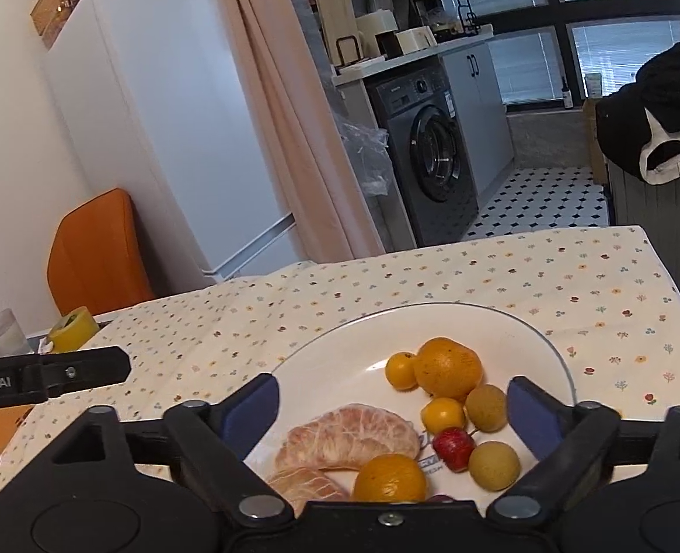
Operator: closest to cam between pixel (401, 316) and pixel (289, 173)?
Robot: pixel (401, 316)
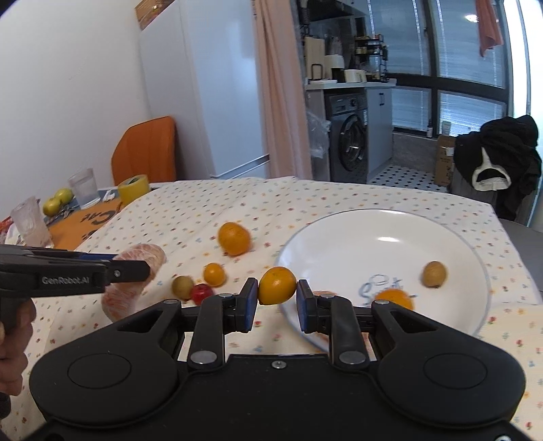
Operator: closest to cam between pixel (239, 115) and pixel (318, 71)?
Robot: pixel (239, 115)
